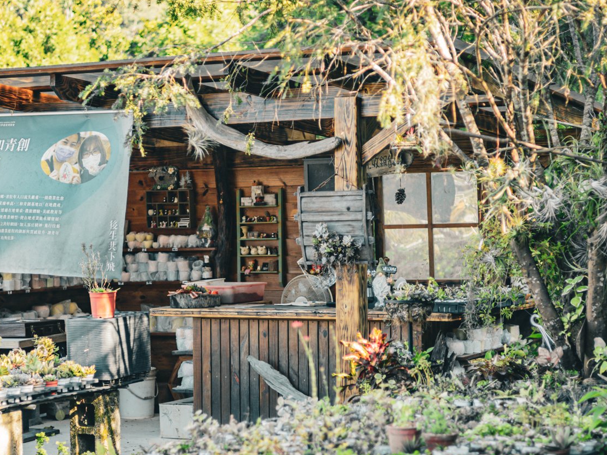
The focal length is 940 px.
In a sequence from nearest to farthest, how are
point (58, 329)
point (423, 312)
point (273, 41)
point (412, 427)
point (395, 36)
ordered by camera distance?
point (412, 427), point (395, 36), point (273, 41), point (423, 312), point (58, 329)

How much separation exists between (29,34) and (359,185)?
15.3m

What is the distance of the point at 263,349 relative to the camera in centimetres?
859

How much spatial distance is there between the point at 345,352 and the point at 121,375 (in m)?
1.92

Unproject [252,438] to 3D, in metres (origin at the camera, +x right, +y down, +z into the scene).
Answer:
(-0.25, 1.04, 4.60)

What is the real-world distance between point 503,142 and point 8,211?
187 inches

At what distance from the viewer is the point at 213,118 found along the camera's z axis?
8148 millimetres

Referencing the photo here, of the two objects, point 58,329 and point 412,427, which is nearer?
point 412,427

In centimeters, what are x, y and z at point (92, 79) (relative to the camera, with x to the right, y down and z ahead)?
(-186, -130, 837)

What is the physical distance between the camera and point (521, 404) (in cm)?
511

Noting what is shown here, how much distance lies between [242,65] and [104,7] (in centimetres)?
1575

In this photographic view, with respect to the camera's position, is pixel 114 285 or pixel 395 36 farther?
pixel 114 285

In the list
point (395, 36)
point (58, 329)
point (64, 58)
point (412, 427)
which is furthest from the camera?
point (64, 58)

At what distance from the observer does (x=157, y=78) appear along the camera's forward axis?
690 centimetres

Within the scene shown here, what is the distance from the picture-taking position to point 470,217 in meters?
11.5

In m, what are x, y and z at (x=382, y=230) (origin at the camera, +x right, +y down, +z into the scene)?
(1.00, 0.04, 11.87)

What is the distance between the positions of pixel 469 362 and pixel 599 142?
6.70 ft

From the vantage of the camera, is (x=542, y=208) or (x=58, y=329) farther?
(x=58, y=329)

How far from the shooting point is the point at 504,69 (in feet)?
19.9

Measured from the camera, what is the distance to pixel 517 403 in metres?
5.23

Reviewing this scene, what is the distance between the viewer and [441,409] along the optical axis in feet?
16.9

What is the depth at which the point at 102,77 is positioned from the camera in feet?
23.8

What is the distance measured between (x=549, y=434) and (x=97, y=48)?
777 inches
